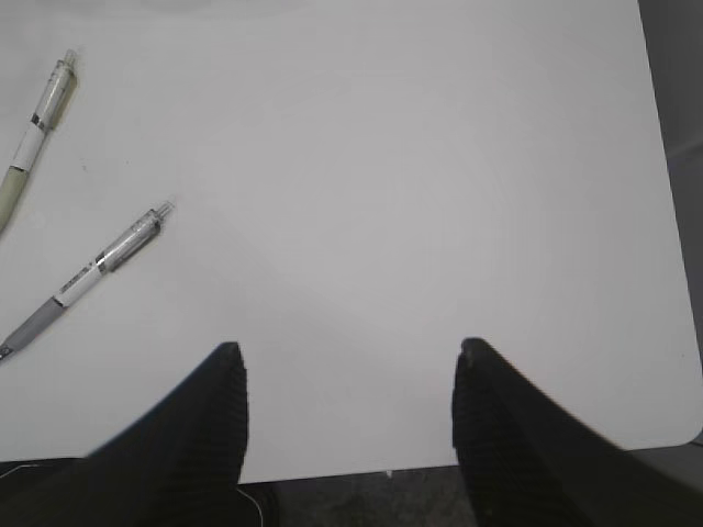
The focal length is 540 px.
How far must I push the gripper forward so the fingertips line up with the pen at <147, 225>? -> 24.7 cm
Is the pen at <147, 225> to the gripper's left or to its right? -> Left
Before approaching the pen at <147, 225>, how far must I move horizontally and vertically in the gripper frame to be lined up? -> 13.3 cm to the left, 7.0 cm down
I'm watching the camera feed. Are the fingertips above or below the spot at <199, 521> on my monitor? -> Above
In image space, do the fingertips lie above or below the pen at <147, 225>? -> Below
